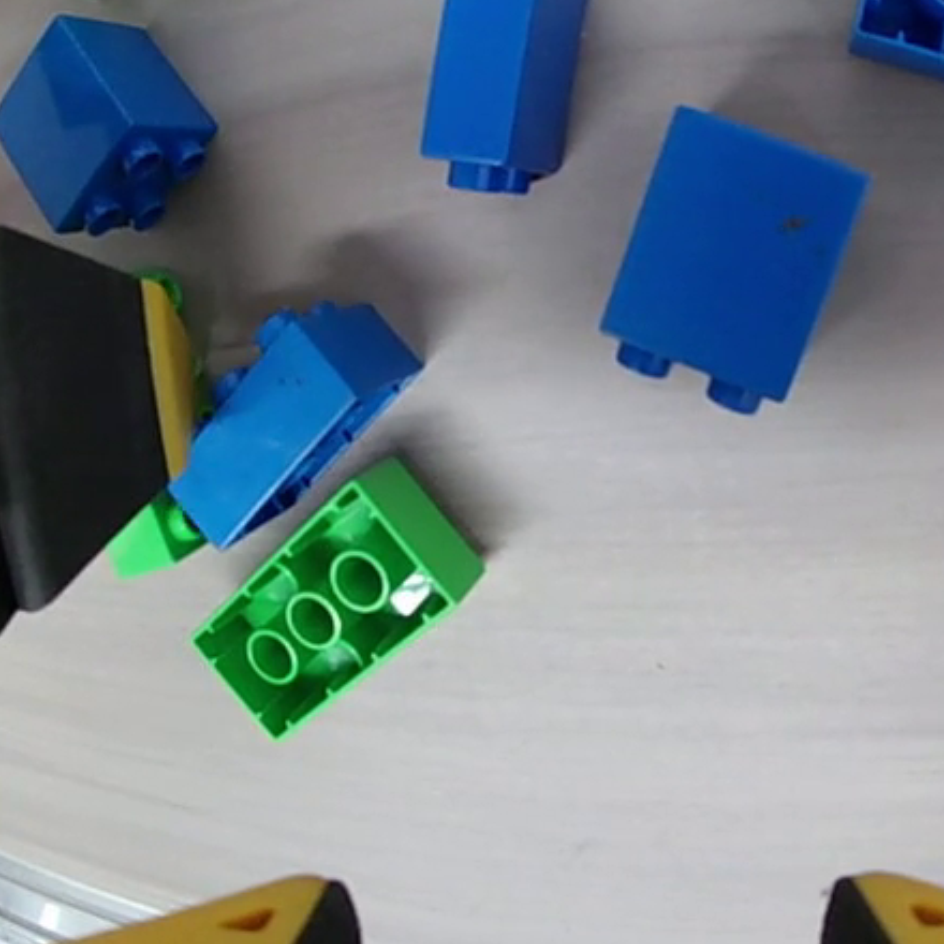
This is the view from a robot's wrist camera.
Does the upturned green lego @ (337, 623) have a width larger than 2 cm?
yes
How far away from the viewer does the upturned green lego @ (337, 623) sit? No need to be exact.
about 18 cm
